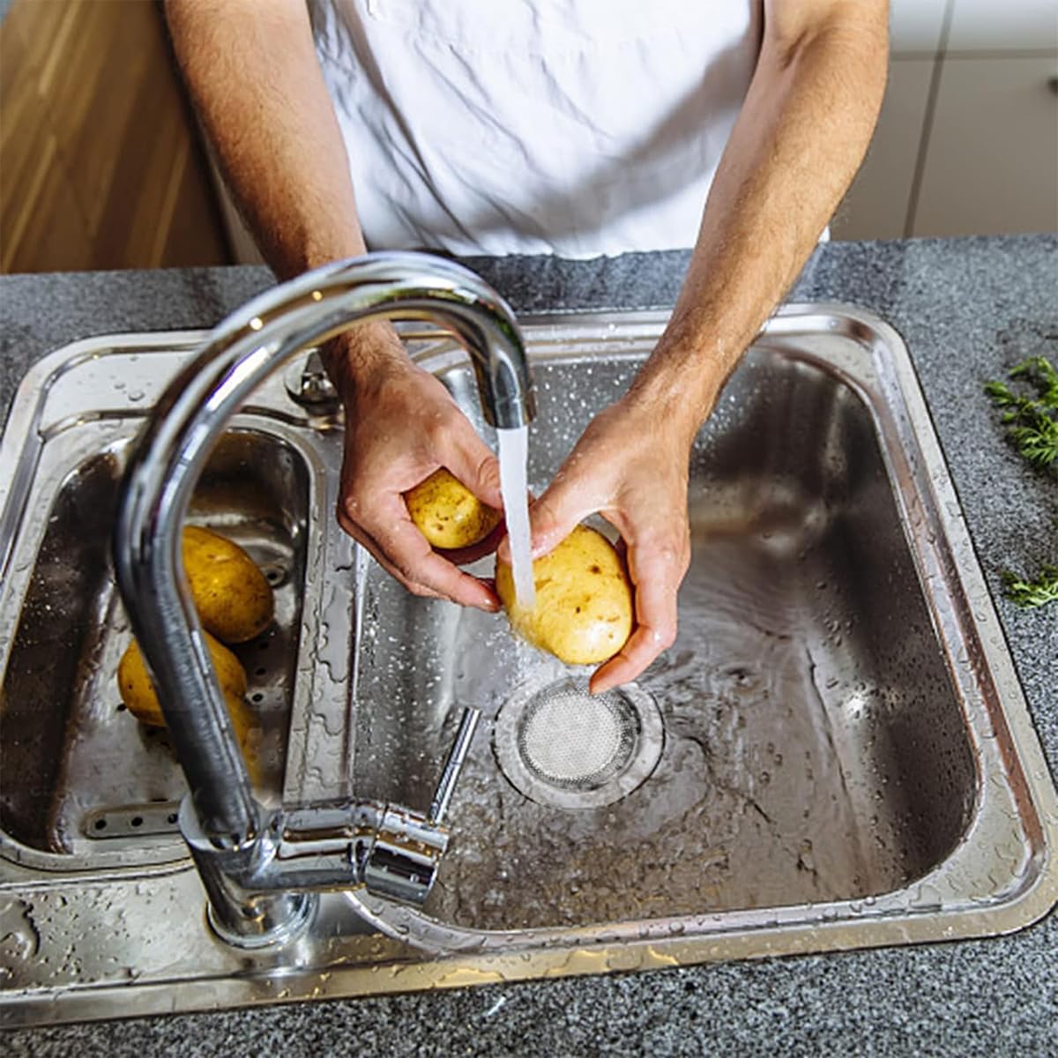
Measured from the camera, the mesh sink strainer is 1153 mm away.
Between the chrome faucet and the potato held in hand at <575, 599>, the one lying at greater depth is the potato held in hand.
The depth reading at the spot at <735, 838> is 1095 mm.
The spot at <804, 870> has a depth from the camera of 1080 mm.
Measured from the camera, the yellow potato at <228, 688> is 1097 mm away.
